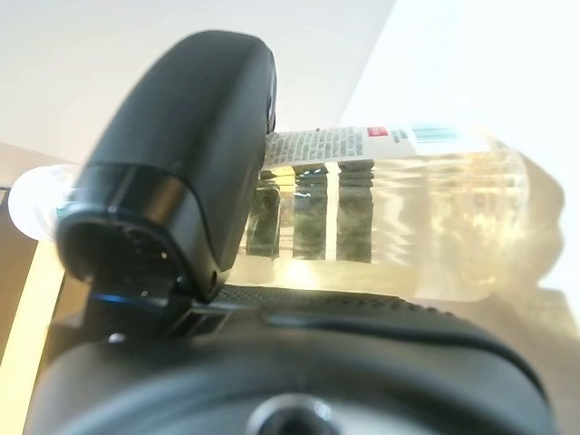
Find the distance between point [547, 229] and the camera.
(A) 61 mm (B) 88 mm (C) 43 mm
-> B
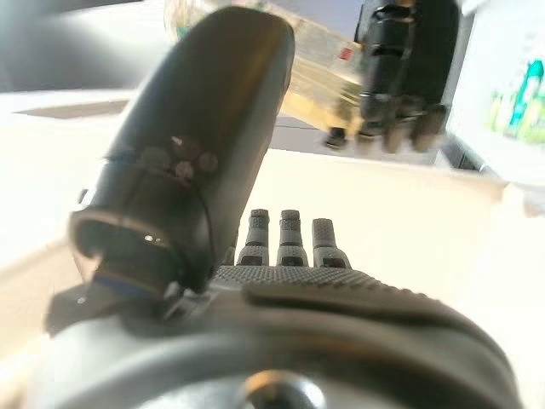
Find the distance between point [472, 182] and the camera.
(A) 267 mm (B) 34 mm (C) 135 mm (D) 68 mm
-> A
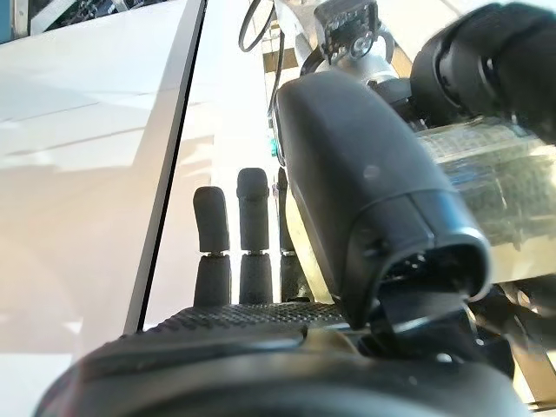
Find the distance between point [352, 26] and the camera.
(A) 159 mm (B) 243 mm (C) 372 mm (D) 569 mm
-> A
